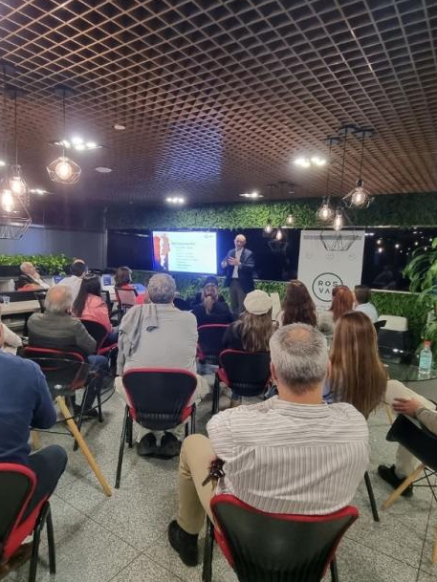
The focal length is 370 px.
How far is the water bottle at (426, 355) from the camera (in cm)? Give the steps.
Edges: (425, 340), (425, 374)
Physical size ≈ 29.6 cm
Size in pixels = 374 - 340 = 34 px
Distance from the camera = focal length * physical size / size in pixels = 370 * 29.6 / 34 = 322.1 cm
